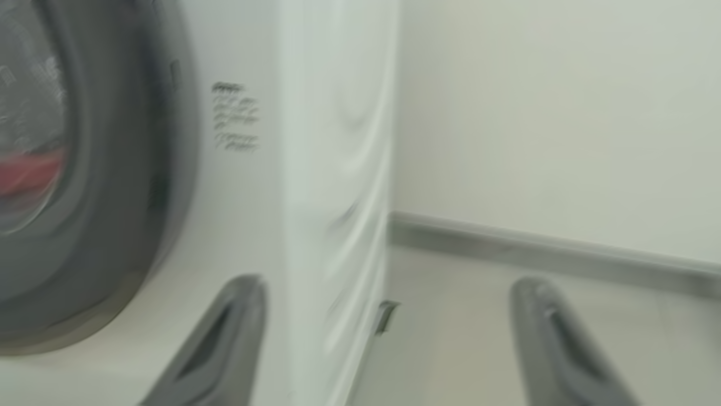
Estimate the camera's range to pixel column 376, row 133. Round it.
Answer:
70 centimetres.
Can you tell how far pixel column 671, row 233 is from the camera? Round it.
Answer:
98 centimetres.
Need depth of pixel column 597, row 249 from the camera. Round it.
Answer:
102 centimetres.
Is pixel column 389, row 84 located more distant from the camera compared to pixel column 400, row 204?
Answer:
No.
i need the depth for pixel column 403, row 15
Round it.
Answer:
92 centimetres.
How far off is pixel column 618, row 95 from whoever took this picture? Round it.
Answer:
90 centimetres.
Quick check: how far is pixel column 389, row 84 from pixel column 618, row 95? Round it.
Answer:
37 centimetres.
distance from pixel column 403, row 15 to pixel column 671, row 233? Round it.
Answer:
53 centimetres.
